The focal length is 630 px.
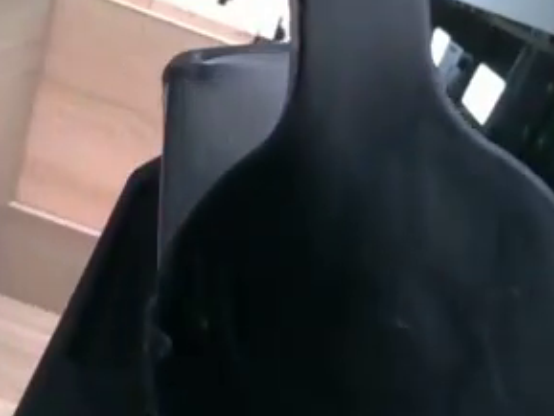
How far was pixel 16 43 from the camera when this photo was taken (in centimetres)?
64.6

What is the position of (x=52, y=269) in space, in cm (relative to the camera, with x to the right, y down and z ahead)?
(-30.7, 8.4, 83.2)

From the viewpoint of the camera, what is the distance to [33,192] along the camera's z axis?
812 mm

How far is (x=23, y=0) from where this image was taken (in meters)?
0.626

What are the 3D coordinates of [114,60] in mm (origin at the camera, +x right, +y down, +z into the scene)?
(-199, -180, 751)

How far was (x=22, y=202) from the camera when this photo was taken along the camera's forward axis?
2.675ft

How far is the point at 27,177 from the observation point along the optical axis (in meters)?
0.805

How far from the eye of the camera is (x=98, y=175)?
80.4 cm

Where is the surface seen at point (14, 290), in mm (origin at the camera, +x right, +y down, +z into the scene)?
(-367, 116, 845)

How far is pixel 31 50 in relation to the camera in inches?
27.53

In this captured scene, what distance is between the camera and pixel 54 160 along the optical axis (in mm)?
796

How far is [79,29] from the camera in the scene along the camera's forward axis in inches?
29.02
